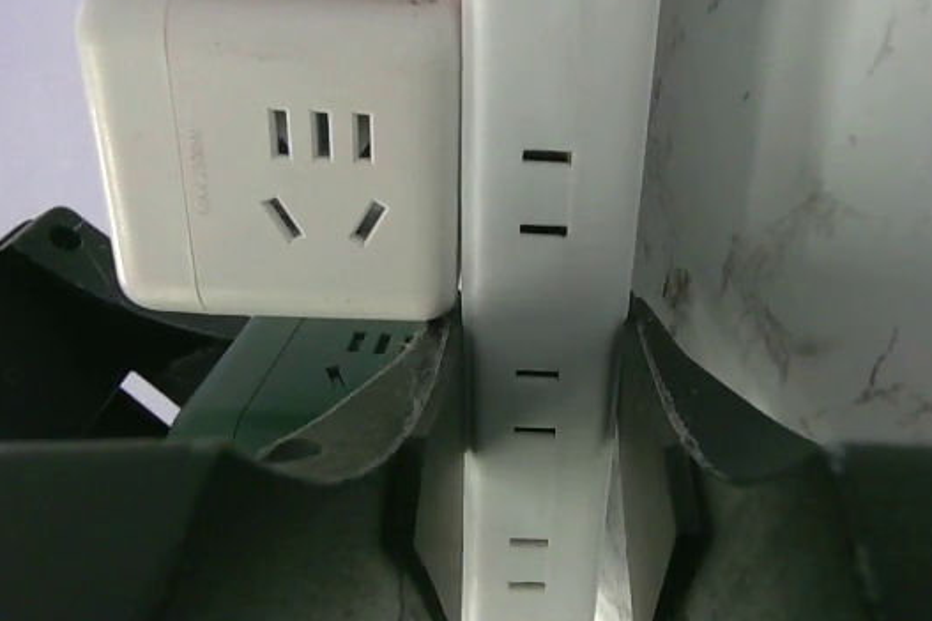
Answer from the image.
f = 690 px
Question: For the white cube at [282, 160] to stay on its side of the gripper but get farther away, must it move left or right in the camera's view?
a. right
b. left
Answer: b. left

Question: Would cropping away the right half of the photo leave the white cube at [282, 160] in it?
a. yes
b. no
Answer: a. yes

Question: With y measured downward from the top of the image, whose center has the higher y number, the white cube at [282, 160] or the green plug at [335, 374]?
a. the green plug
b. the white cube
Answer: a. the green plug

